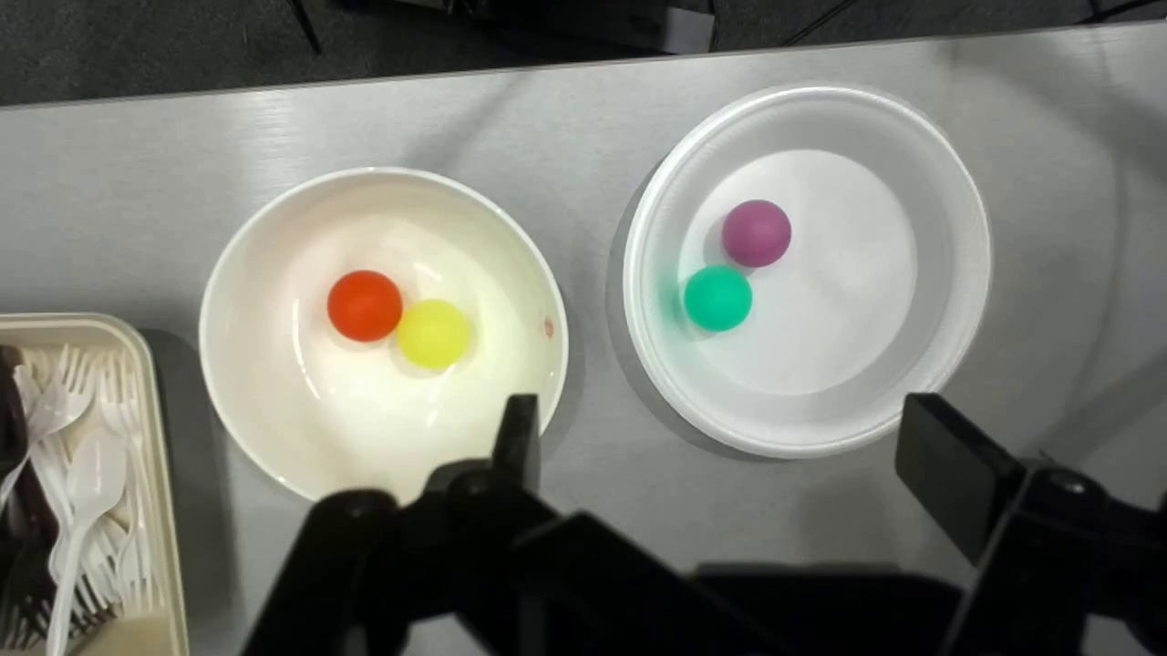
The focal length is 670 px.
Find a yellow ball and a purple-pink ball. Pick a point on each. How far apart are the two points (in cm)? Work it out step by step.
Yellow ball: pixel (435, 326), depth ≈ 36.7 cm
Purple-pink ball: pixel (755, 230), depth ≈ 38.5 cm
Difference in the image plane ≈ 18.9 cm
Depth difference = 38.5 - 36.7 = 1.8 cm
Distance = sqrt(difference in the image plane^2 + depth difference^2) = sqrt(18.9^2 + 1.8^2) = 19.0 cm
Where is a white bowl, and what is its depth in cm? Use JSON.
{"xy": [342, 417], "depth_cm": 38.6}
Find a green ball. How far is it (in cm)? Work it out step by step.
Pixel: (718, 297)
Edges: (684, 298), (751, 298)
Span in pixels = 751 - 684 = 67 px
Actual span ≈ 3.9 cm
Distance = focal length * actual span / span in pixels = 670 * 3.9 / 67 = 39.0 cm
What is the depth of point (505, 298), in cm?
38.6
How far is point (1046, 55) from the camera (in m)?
0.413
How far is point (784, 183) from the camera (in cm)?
41.3
